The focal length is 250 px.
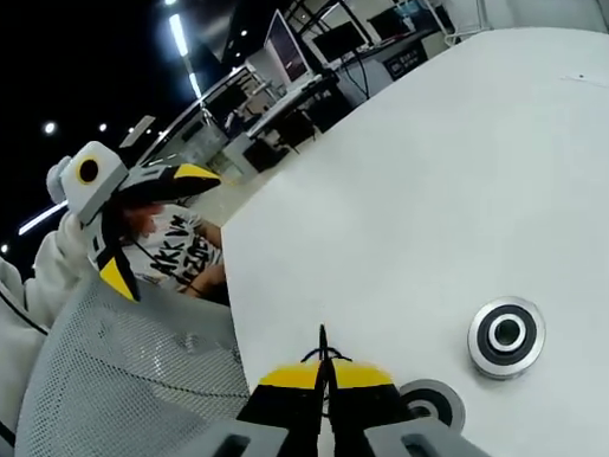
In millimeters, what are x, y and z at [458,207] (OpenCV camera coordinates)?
(121, -18, 171)

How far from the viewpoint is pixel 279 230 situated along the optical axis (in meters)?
0.339

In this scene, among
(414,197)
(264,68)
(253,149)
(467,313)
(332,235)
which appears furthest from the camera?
(264,68)

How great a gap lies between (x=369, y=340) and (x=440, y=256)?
0.247ft

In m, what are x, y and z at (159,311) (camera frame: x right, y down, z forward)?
(-0.163, 0.089, 0.233)

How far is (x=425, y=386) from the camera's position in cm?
8.9

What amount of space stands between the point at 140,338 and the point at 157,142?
5858 millimetres

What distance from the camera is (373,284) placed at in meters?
0.177

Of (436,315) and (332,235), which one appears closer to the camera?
(436,315)

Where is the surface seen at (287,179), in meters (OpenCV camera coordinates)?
(-0.032, -0.095, 0.476)

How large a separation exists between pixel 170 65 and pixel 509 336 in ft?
15.902

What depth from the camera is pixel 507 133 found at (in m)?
0.182

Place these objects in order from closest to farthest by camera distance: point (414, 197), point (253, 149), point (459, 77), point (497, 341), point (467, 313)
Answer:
1. point (497, 341)
2. point (467, 313)
3. point (414, 197)
4. point (459, 77)
5. point (253, 149)

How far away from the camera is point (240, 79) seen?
14.883 feet

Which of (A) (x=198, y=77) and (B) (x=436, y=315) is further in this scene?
(A) (x=198, y=77)

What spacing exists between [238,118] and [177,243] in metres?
3.389

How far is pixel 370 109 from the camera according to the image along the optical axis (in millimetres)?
491

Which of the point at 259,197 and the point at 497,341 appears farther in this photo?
the point at 259,197

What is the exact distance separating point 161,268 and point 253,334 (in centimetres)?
64.8

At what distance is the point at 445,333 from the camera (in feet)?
0.382

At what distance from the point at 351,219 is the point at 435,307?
137 millimetres

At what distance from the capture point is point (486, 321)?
0.091 m

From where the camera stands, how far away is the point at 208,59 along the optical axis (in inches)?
149.09
